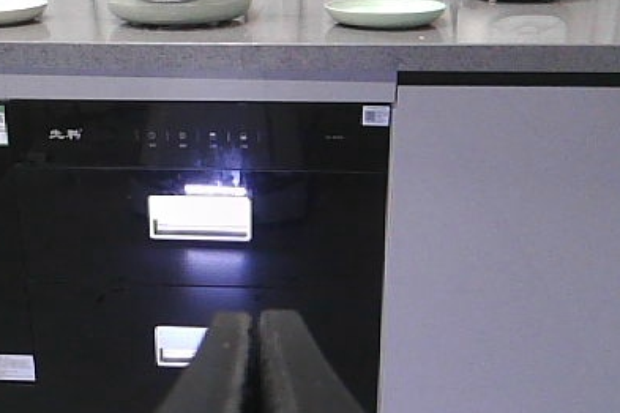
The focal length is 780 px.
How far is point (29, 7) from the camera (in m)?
1.29
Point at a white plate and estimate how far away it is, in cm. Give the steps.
Position in the image: (357, 16)
Edges: (328, 12), (442, 12)
Span in the image = 442 - 328 = 114 px
Physical span ≈ 17.6 cm
Distance from the camera = focal length * physical span / span in the image = 780 * 17.6 / 114 = 120.4 cm
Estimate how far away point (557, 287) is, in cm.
123.0
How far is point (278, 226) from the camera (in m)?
1.23
